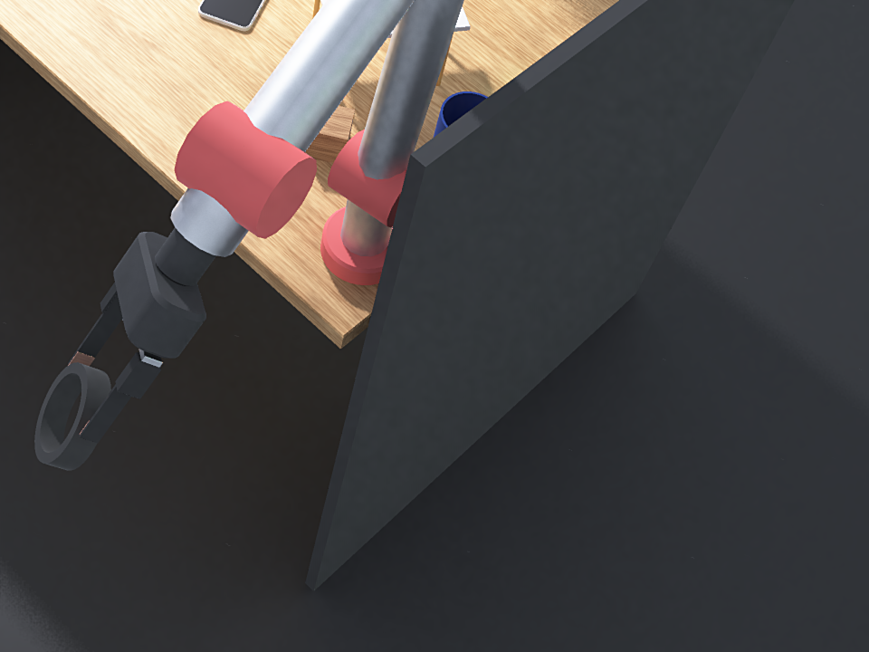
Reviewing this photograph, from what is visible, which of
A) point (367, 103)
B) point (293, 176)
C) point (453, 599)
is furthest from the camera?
point (453, 599)

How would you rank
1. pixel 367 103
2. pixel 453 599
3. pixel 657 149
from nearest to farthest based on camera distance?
pixel 367 103 < pixel 657 149 < pixel 453 599

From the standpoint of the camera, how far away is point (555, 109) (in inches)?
58.39

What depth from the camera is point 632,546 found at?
2.382m

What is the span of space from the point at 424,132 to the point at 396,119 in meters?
0.367

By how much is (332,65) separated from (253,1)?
0.815 metres

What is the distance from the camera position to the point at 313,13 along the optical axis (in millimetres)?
1881

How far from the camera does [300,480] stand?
234.0 cm

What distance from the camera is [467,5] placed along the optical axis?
1.984 metres

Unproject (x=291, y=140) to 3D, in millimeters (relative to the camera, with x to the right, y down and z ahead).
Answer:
(-119, -154, 1124)

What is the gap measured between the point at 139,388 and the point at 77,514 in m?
1.159

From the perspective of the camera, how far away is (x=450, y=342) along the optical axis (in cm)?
182.1

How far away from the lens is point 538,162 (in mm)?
1569

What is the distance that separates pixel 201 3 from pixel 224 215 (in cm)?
86.3

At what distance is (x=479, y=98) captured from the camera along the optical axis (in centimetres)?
177.1

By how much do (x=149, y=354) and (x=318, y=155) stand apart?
2.237ft

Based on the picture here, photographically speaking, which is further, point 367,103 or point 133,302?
point 367,103

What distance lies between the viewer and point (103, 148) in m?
2.642

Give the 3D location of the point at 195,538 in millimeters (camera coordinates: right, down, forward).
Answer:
(-397, 354, 2252)

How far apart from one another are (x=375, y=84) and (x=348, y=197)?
13.43 inches

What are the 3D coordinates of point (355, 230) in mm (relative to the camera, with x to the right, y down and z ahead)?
(-96, -116, 1636)

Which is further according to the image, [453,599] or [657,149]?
[453,599]

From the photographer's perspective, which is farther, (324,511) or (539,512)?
(539,512)
